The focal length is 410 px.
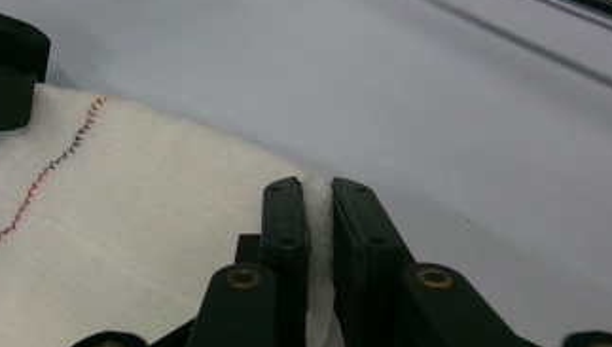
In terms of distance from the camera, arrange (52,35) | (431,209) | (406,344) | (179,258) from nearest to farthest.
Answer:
(406,344), (179,258), (431,209), (52,35)

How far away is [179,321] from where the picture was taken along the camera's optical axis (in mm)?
87

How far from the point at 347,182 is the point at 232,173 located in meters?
0.029

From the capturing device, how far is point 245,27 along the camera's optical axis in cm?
17.0

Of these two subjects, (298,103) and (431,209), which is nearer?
(431,209)

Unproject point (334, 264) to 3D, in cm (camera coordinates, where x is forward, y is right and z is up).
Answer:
(9.3, 0.6, -2.1)

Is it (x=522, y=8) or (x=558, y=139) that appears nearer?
(x=558, y=139)

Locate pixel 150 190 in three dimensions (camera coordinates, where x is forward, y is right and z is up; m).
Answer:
(0.107, -0.041, -0.005)

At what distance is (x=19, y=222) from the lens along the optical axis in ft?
0.370

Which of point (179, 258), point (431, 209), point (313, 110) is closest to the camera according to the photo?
point (179, 258)

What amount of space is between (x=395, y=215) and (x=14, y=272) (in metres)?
0.105

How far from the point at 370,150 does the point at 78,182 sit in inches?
3.50

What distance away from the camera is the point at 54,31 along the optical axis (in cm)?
19.3

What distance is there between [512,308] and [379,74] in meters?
0.084

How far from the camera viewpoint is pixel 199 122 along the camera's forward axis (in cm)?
15.0

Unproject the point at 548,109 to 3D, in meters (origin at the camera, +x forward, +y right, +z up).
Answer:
(0.130, 0.074, 0.020)

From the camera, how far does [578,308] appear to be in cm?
10.3

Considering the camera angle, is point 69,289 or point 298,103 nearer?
point 69,289

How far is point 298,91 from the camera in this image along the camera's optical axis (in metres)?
0.149

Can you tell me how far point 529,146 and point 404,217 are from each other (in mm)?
43

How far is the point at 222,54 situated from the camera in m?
0.165

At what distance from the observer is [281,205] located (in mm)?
87

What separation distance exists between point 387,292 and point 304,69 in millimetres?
102
